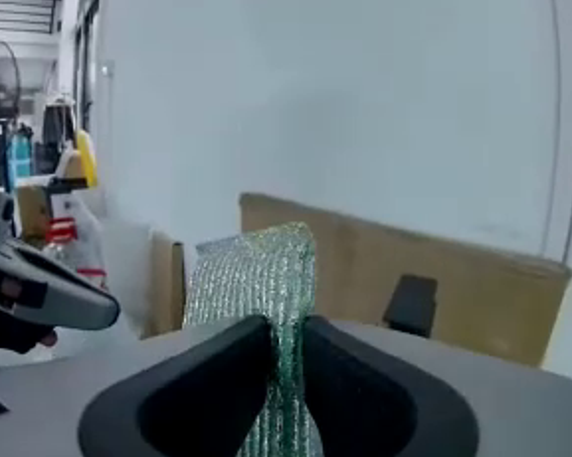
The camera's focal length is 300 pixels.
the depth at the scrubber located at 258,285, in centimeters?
The camera is 12.0 centimeters from the scrubber located at 258,285.
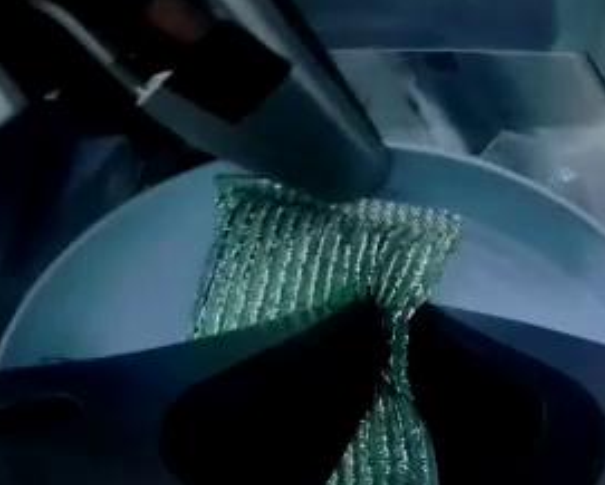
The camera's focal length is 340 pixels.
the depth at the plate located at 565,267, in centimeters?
The camera is 10.0 centimeters from the plate located at 565,267.
